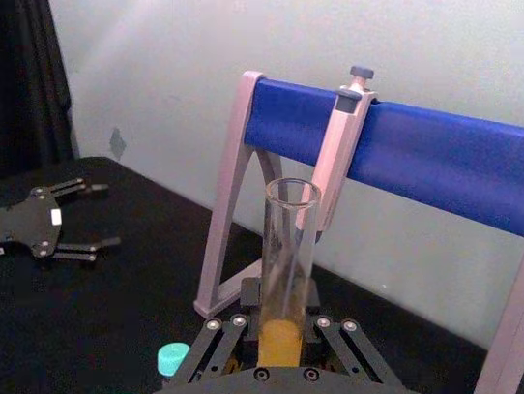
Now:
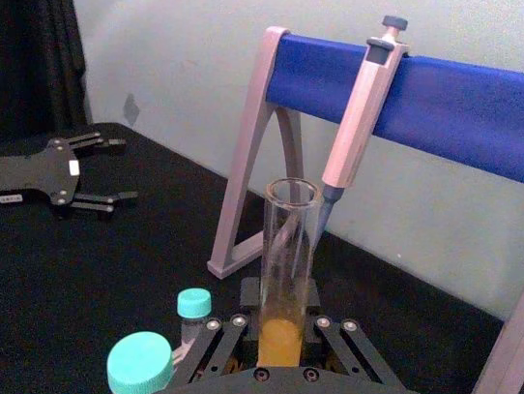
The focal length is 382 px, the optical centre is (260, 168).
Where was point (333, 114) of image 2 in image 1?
[309, 158]
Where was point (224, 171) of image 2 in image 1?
[209, 204]
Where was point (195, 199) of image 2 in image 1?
[181, 235]
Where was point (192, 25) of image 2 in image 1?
[174, 63]
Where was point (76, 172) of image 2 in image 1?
[59, 221]
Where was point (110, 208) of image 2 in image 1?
[93, 257]
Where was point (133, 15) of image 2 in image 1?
[117, 53]
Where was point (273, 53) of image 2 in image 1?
[250, 96]
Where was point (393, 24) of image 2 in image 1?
[360, 74]
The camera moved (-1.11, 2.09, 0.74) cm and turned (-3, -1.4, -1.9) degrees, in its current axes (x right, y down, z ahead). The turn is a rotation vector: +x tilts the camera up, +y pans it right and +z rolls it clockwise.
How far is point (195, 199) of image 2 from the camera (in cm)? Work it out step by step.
Same point in image 1: (181, 235)
Lens distortion: small
Without the rotation = (181, 235) rotated by (3, 1.4, 1.9) degrees = (189, 212)
Parallax in y = 212 − 199 = 13 px
Pixels from centre = 212 − 168 = 44 px
Depth = (focal length × move down − pixels from centre × move ahead) ÷ parallax = (382 × 2.09 − 44 × 0.74) ÷ 13 = (798.38 − 32.56) ÷ 13 = 765.82 ÷ 13 = 58.9 cm
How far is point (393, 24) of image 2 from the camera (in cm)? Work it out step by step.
Same point in image 1: (360, 74)
Lens distortion: small
Without the rotation = (360, 74) rotated by (3, 1.4, 1.9) degrees = (375, 55)
Parallax in y = 55 − 24 = 31 px
Pixels from centre = 55 − 168 = -113 px
Depth = (focal length × move down − pixels from centre × move ahead) ÷ parallax = (382 × 2.09 − (-113) × 0.74) ÷ 31 = (798.38 − (-83.62)) ÷ 31 = 882 ÷ 31 = 28.5 cm
